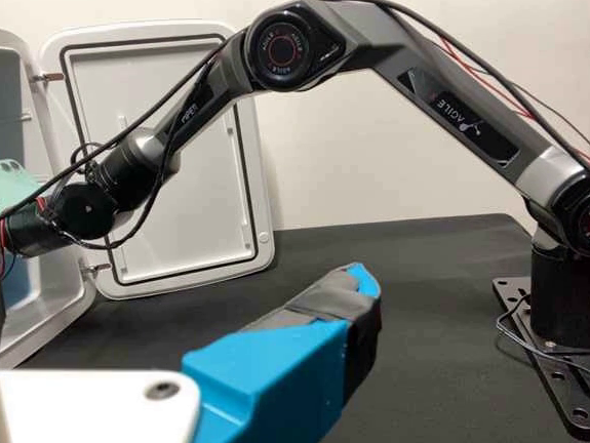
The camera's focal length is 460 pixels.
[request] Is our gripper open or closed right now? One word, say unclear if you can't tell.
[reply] Unclear
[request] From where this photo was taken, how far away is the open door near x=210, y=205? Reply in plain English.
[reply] Somewhere near 672 mm.
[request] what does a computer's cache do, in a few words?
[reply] Keeps frequently used data quickly accessible
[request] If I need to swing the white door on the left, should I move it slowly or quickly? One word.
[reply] Slowly
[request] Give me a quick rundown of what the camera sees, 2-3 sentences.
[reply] A grey and black AGILE robot arm reaches across the view from its mount on the right, over a black table surface. Behind it on the left is a white box-like container with its door open. A blue gripper finger wrapped in grey and black material is in the foreground.
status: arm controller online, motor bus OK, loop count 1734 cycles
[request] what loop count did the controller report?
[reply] 1734 cycles
